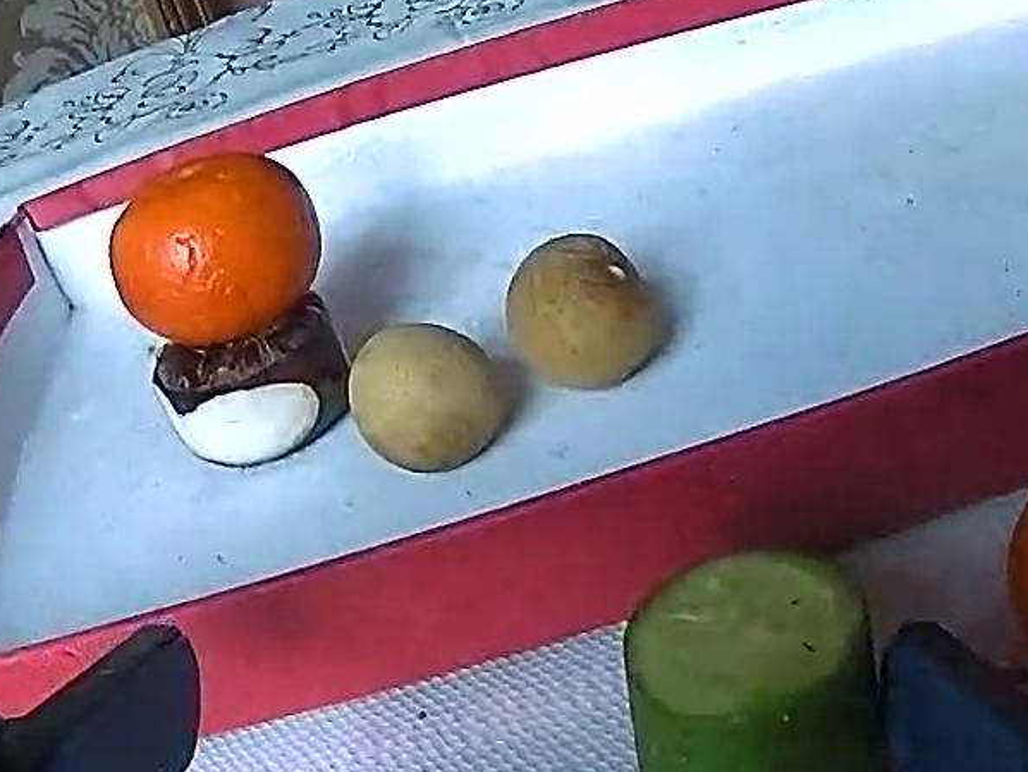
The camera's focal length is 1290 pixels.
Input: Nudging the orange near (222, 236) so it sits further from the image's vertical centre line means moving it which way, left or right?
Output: left
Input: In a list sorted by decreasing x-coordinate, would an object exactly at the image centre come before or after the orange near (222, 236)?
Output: before
